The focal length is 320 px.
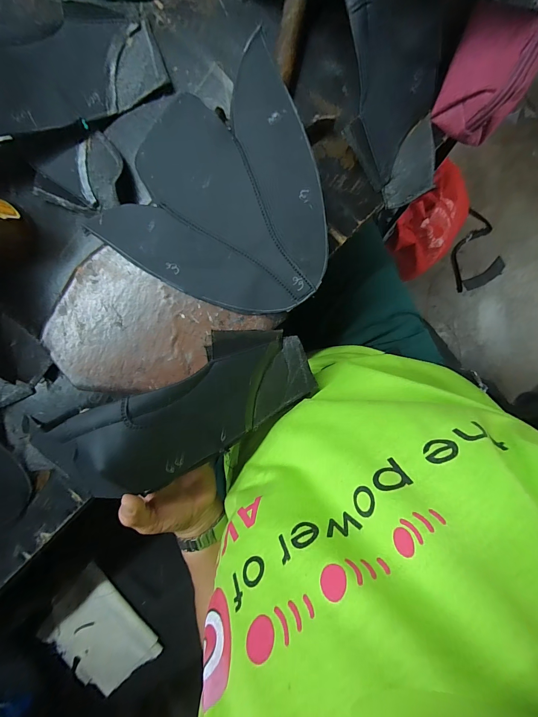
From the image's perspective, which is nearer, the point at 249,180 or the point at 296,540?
the point at 296,540

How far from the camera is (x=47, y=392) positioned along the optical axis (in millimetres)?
370

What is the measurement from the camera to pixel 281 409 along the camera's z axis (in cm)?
31.1

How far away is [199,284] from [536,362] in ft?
3.816

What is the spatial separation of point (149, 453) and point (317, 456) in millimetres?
135

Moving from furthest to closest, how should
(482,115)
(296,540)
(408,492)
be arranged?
(482,115) > (296,540) > (408,492)

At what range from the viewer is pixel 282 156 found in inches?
11.37

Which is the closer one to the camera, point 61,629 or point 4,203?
point 4,203

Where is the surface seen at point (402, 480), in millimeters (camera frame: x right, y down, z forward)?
(83, 76, 198)

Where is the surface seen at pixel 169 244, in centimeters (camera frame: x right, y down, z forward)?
(-9.7, -11.2, 31.0)

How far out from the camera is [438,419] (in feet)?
0.722

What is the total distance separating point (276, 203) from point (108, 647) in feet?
3.017

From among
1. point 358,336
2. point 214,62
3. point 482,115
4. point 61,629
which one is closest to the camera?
point 482,115

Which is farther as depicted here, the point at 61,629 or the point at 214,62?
the point at 61,629

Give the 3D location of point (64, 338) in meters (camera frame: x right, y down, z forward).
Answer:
(-0.221, -0.022, 0.342)

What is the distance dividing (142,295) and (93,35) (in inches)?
9.45

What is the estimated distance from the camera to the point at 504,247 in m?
0.989

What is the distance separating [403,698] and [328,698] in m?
0.038

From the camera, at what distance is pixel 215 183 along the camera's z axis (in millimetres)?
296

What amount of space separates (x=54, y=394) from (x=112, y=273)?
0.165m

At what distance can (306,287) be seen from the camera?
0.299m

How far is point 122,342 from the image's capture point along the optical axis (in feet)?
1.108

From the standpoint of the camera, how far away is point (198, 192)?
11.72 inches
